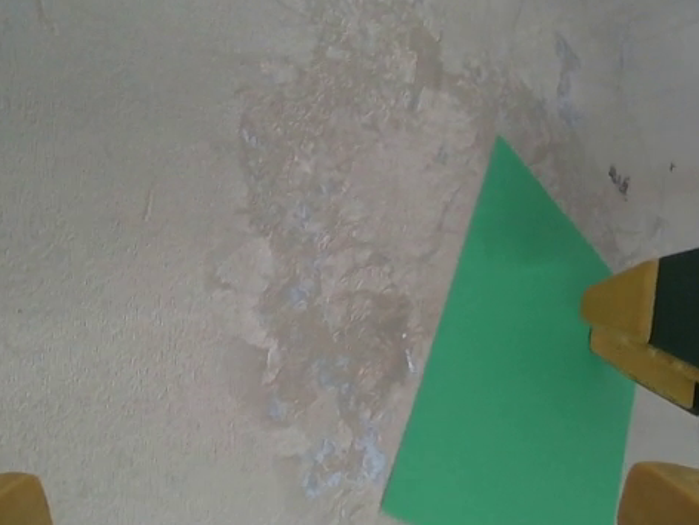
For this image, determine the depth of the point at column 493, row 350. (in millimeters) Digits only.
284

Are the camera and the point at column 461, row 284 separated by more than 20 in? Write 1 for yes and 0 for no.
0

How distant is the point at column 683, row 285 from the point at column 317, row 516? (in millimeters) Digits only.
168

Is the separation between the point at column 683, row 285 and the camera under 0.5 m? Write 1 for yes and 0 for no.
1

